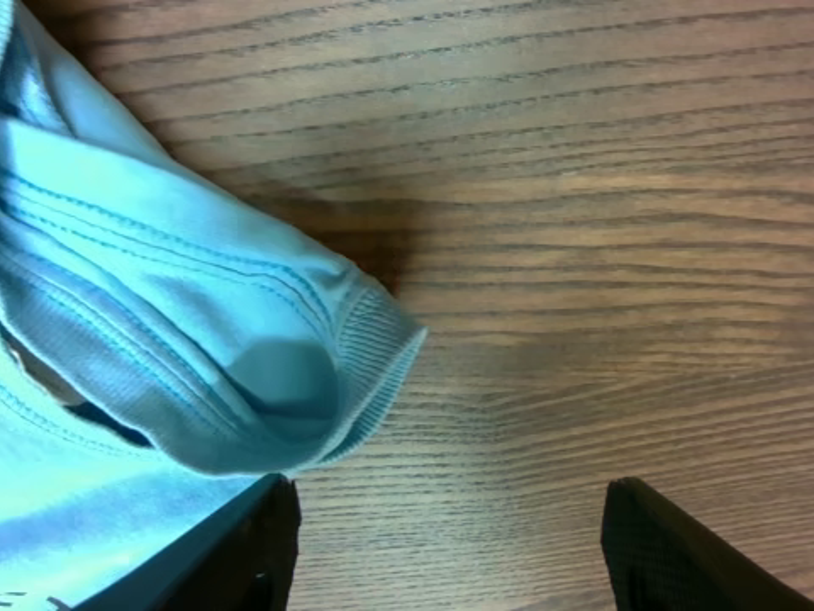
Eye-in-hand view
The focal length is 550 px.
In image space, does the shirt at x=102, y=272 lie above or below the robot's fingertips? The shirt at x=102, y=272 appears above the robot's fingertips in the photo.
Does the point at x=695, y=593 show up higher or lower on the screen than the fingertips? The point at x=695, y=593 is lower in the picture.
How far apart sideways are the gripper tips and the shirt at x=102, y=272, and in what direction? Something like 98 millimetres left.
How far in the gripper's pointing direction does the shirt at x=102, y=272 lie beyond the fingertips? 71 millimetres from the fingertips.
